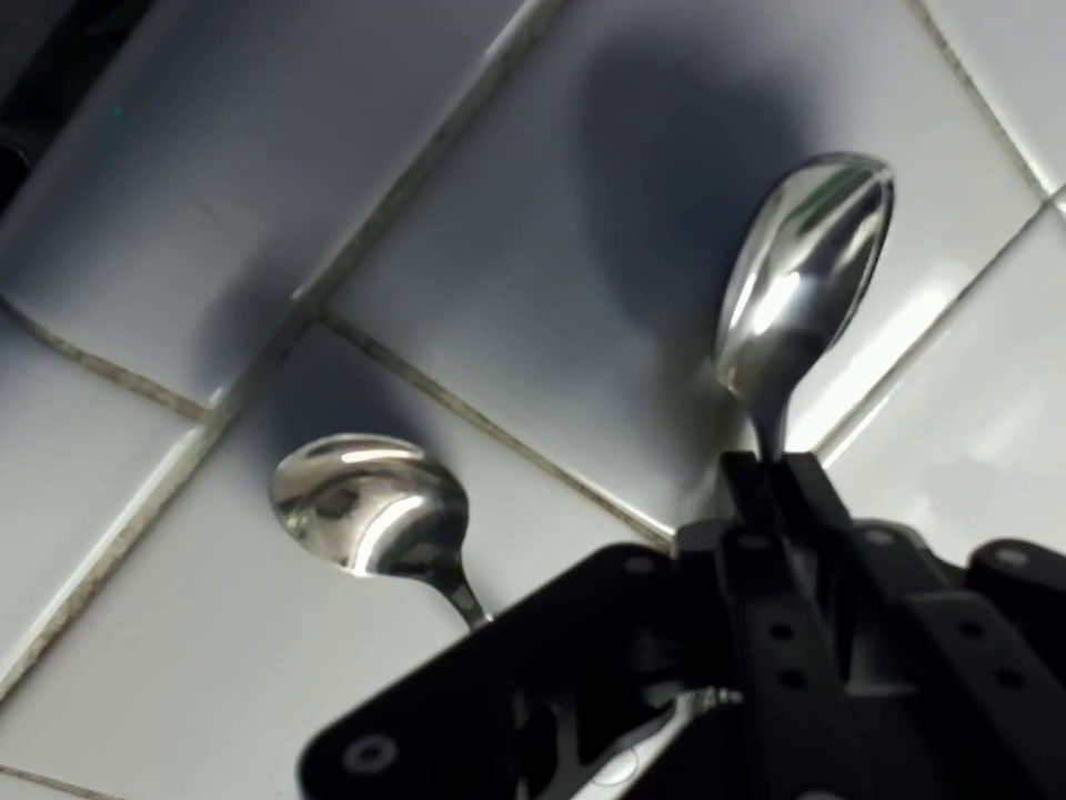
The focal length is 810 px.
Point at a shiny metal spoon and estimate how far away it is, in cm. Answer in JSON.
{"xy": [816, 235], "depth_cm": 14.6}
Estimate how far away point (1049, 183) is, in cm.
17.9
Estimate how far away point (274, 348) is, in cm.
14.0
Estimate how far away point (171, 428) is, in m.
0.14
